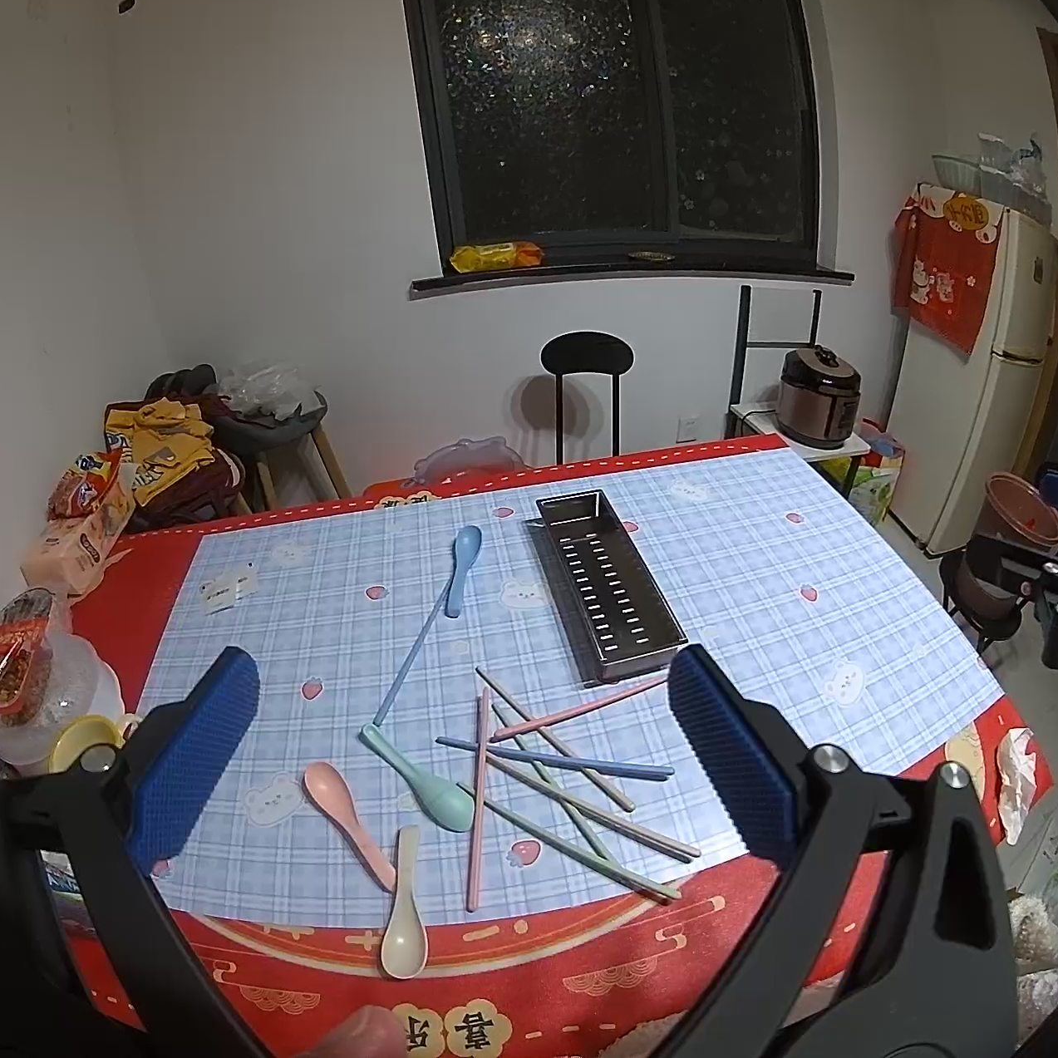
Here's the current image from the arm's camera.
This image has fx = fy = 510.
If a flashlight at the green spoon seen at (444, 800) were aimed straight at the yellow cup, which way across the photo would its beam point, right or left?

left

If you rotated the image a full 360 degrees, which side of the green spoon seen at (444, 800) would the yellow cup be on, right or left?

left

